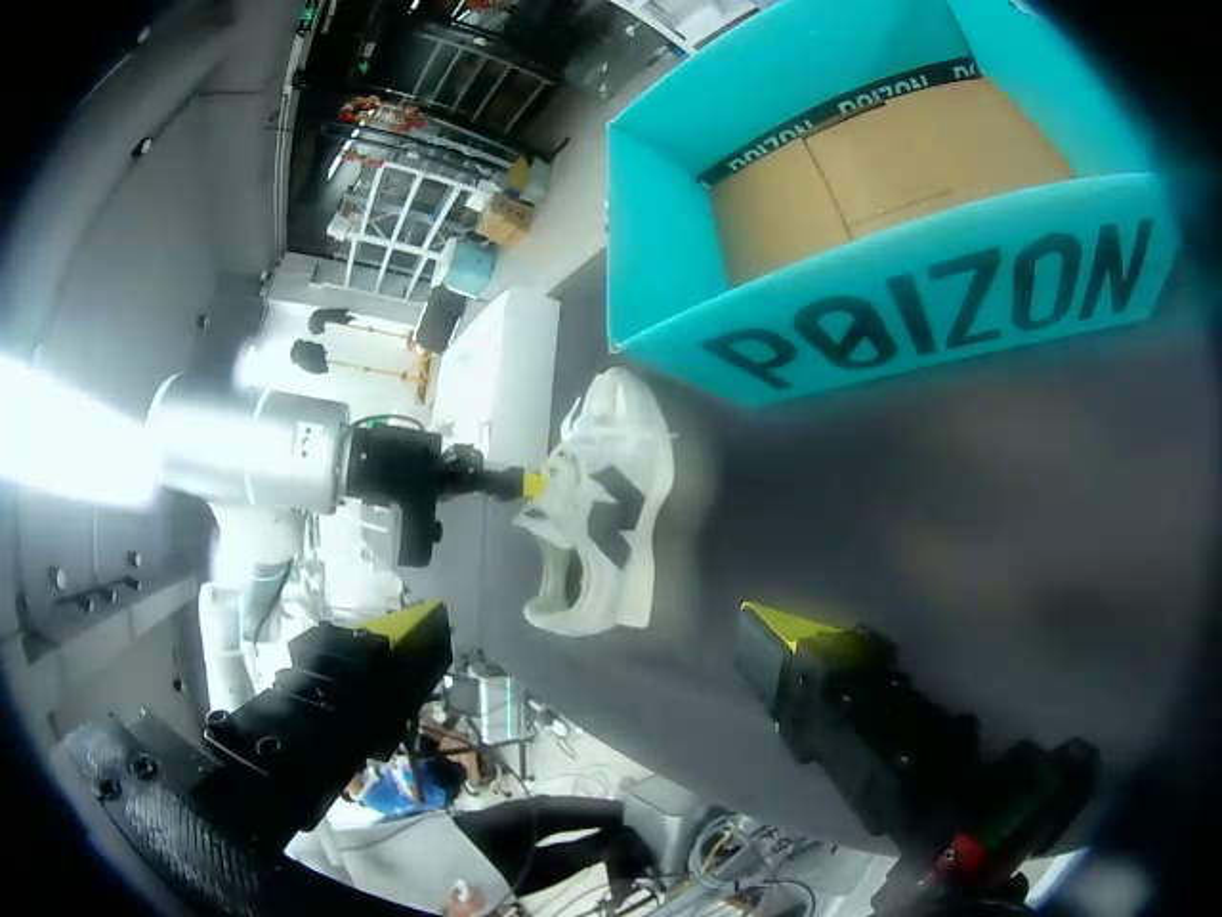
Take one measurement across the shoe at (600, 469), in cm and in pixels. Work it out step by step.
Actual size ~ 27.8 cm
Opposite edges: (571, 634), (618, 367)
Size in pixels = sqrt((618 - 571)**2 + (634 - 367)**2) = 271 px
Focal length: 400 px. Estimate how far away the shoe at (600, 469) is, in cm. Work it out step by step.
Distance from the camera = focal length * actual size / size in pixels = 400 * 27.8 / 271 = 41.0 cm
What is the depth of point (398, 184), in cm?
304.4
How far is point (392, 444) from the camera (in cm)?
29.1
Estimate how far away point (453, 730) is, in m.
2.22
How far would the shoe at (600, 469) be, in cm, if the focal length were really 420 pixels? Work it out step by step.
Distance from the camera = focal length * actual size / size in pixels = 420 * 27.8 / 271 = 43.1 cm
